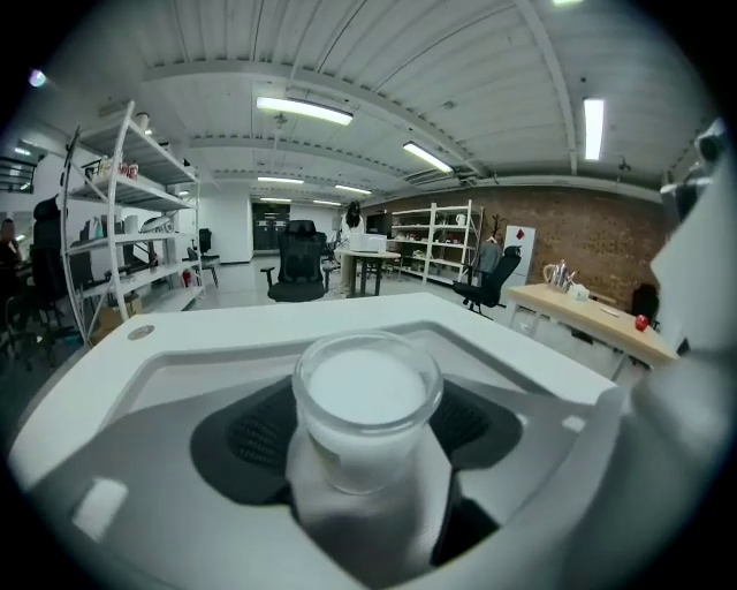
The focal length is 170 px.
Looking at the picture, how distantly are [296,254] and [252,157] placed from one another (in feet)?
10.45

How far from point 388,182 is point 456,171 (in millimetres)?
1880

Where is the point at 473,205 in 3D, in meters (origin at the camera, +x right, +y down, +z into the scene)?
(2.182, -1.812, 3.048)

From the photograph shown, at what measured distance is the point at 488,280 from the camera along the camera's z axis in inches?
70.04

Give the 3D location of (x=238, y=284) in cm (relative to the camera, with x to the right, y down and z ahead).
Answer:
(-225.7, -15.7, 261.7)

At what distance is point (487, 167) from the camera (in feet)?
8.16

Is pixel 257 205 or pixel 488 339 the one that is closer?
pixel 488 339

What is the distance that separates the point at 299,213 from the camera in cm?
477.6

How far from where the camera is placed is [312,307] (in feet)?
0.99

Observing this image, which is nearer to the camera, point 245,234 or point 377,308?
point 377,308

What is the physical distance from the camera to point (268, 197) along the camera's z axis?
14.534 feet

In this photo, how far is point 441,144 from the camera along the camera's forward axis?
1.94 metres

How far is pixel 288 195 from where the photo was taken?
458.0 centimetres

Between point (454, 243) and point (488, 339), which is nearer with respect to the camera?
point (488, 339)

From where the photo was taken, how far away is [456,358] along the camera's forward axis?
16.7 cm

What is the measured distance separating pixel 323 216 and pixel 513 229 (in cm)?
478.2

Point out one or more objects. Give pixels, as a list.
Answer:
- cup (366,396)

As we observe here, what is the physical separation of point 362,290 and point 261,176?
3705 millimetres
